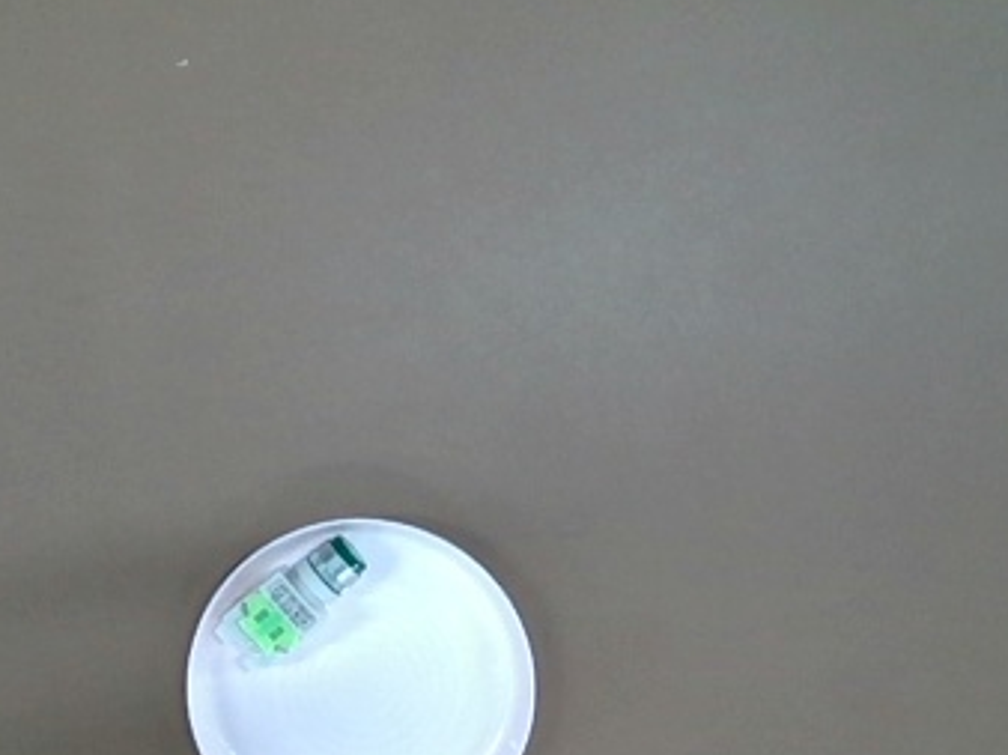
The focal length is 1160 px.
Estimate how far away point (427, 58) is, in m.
0.588
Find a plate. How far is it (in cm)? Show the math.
Pixel: (365, 747)
Endpoints: (189, 689), (535, 689)
Size in the image = 535 − 189 = 346 px
Physical size ≈ 18.4 cm
Depth = focal length × physical size / size in the image = 1160 × 18.4 / 346 = 61.7 cm
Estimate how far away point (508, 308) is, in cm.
60.4
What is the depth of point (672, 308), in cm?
60.3
